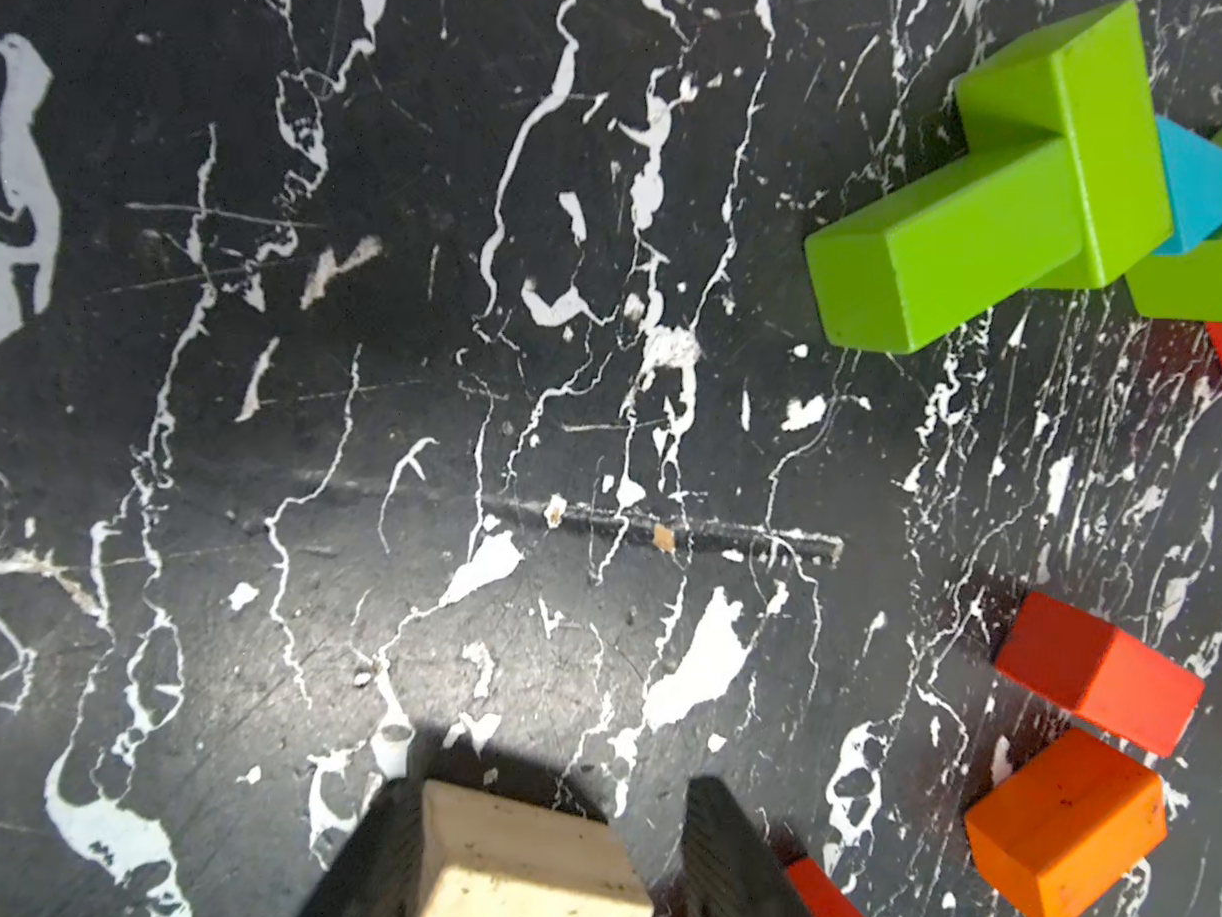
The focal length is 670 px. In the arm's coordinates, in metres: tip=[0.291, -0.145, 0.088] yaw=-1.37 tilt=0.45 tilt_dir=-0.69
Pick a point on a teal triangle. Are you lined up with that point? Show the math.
Teal triangle: at (1206, 186)
Where the gripper would land: (450, 599)
Offset right in the image ≈ 0.205 m
Offset up in the image ≈ 0.095 m
Image right, in the arm's axes = (cos(yaw), sin(yaw)) = (cos(-1.37), sin(-1.37)) = (0.199, -0.980)
Image up, in the arm's axes = (-sin(yaw), cos(yaw)) = (0.980, 0.199)
Move = offset right * image right + offset up * image up = 0.205 * (0.199, -0.980) + 0.095 * (0.980, 0.199) = (0.134, -0.182) m
Goal = tip + move = (0.291, -0.145) + (0.134, -0.182) = (0.425, -0.327) m
Distance to move = sqrt(0.134^2 + (-0.182)^2) = 0.226 m
Lined up (within 0.02 m)? 0.226 >= 0.02, so no
